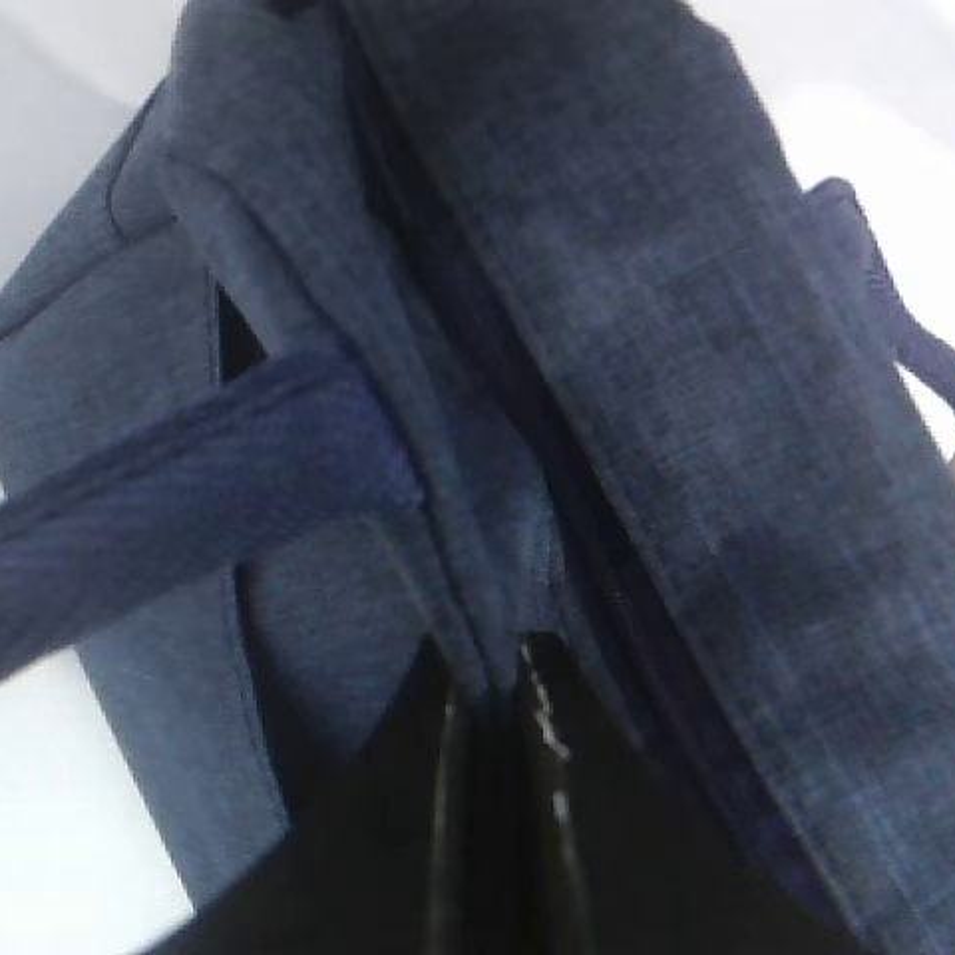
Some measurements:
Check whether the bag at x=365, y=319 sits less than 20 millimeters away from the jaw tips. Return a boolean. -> false
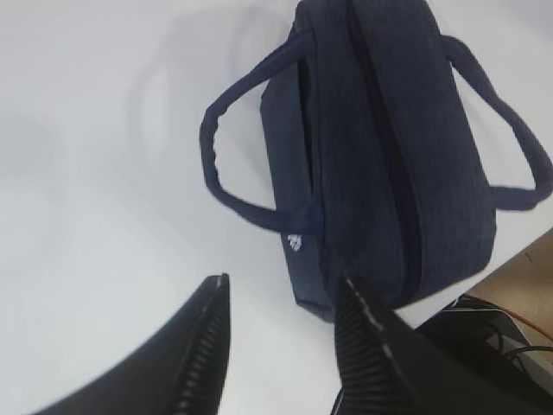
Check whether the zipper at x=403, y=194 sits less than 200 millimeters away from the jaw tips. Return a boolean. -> true
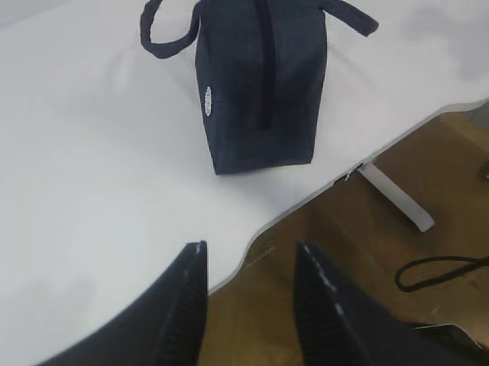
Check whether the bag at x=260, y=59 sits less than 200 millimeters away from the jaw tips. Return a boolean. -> false
